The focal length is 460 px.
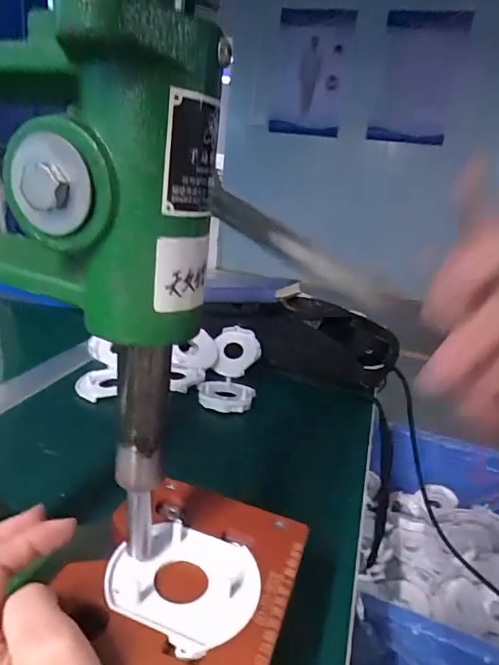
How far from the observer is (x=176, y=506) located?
0.261m

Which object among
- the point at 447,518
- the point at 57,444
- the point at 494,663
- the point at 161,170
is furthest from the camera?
the point at 447,518

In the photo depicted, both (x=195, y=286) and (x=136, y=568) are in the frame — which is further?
(x=136, y=568)

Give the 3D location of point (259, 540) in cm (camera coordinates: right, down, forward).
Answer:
(0.5, 10.9, 24.0)

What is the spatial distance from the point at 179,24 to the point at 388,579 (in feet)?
2.440

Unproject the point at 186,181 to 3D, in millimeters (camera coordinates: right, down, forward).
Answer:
(-19, -46, 145)

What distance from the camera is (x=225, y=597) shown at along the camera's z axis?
0.207 meters

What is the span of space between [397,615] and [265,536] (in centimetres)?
33.1

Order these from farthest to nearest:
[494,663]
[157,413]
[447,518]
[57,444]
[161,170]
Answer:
[447,518]
[494,663]
[57,444]
[157,413]
[161,170]

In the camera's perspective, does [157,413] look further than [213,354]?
No

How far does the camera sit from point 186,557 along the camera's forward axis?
228 millimetres

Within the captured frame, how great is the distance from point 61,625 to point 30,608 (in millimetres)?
14

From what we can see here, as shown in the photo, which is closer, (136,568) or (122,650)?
(122,650)

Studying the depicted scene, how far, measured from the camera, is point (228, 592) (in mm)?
210

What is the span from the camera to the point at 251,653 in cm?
18.2

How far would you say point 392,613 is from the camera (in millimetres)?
477

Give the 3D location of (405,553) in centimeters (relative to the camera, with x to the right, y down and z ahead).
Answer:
(25.0, 35.6, 74.1)

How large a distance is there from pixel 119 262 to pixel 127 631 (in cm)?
14.9

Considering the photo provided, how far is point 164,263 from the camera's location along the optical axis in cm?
15.1

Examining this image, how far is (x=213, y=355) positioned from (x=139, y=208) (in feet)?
1.469

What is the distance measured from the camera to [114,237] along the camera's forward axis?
0.477ft

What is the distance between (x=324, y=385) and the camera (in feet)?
1.872
